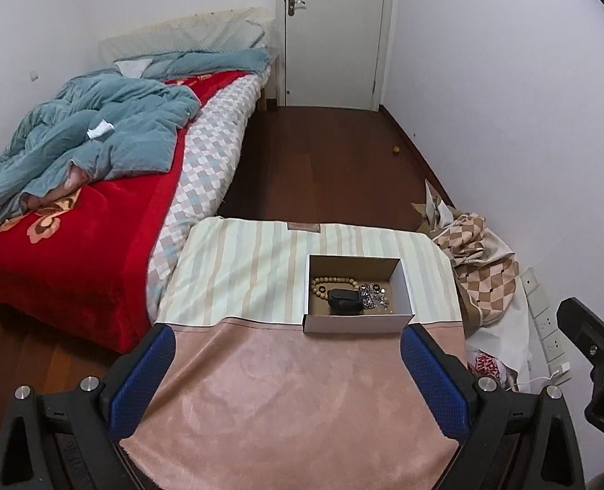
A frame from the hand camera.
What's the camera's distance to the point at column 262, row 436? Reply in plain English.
The point at column 262, row 436 sits 33.5 cm from the camera.
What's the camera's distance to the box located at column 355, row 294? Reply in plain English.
The box located at column 355, row 294 sits 45.9 cm from the camera.
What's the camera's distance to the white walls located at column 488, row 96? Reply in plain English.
The white walls located at column 488, row 96 sits 87.8 cm from the camera.
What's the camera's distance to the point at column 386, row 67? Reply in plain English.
The point at column 386, row 67 sits 195.2 cm from the camera.
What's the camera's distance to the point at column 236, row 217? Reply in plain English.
The point at column 236, row 217 sits 128.2 cm from the camera.
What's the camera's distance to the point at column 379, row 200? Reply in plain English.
The point at column 379, row 200 sits 142.6 cm from the camera.
